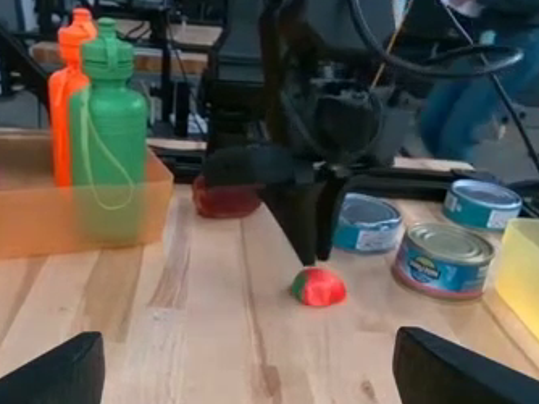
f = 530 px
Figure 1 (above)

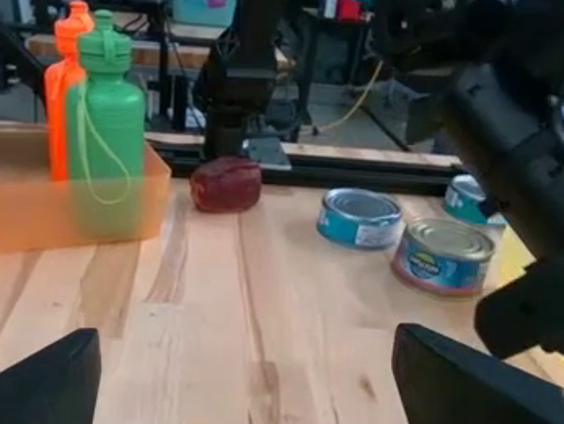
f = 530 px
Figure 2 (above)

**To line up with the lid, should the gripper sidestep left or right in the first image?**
Left

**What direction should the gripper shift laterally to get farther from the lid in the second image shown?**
Right

